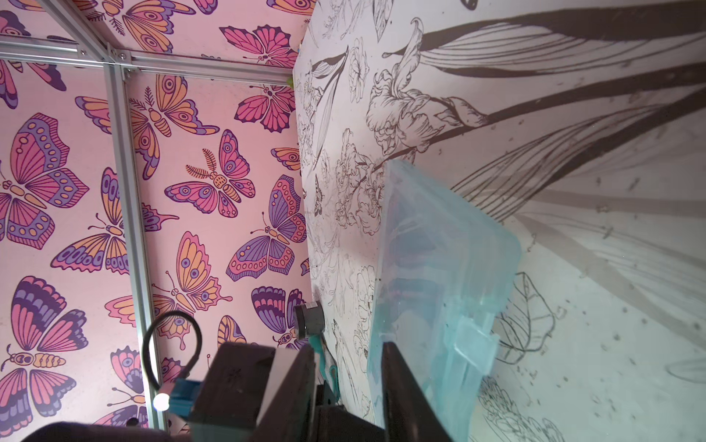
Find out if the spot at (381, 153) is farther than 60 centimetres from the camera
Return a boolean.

False

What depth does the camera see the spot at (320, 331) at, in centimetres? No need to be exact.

~56 centimetres

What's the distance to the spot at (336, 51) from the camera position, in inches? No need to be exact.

~14 inches

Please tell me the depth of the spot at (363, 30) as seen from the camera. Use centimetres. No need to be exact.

~28 centimetres

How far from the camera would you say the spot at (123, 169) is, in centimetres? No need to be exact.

~55 centimetres

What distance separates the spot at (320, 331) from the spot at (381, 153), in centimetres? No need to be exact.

~43 centimetres

